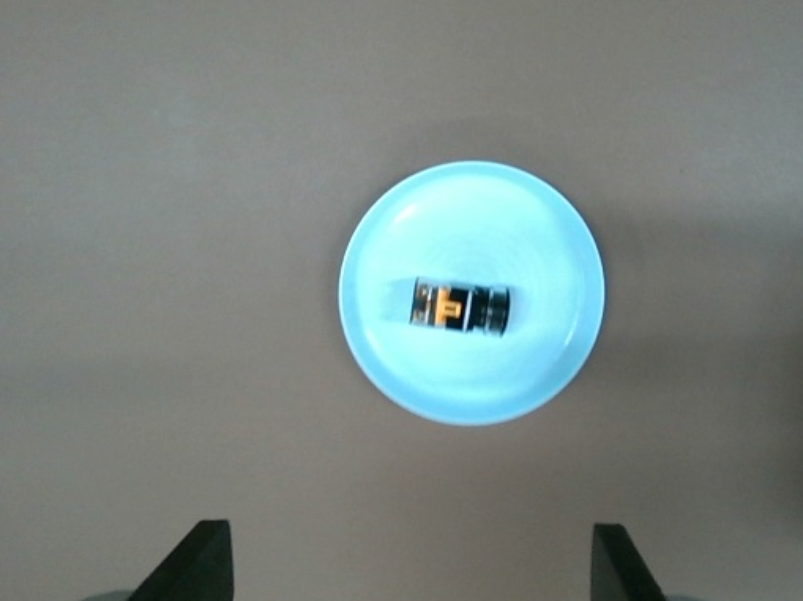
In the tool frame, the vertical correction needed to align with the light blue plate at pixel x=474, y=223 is 11.0 cm up.
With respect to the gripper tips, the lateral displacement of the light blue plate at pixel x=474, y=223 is 2.7 cm to the right.
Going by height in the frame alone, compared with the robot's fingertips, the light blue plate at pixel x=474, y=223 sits higher.
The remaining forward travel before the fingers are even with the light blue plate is 27.8 cm.
